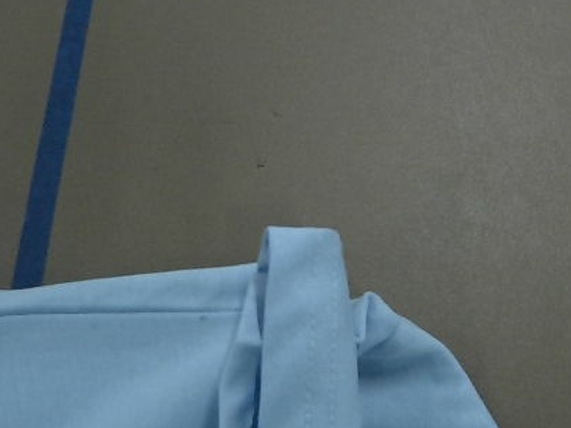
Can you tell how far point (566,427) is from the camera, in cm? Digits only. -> 19.4
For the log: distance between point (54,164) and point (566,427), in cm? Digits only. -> 18.8
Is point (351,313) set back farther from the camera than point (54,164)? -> No
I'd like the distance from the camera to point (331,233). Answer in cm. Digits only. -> 21.0
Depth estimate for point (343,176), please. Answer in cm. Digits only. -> 22.9
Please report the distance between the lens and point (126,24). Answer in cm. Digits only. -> 25.7
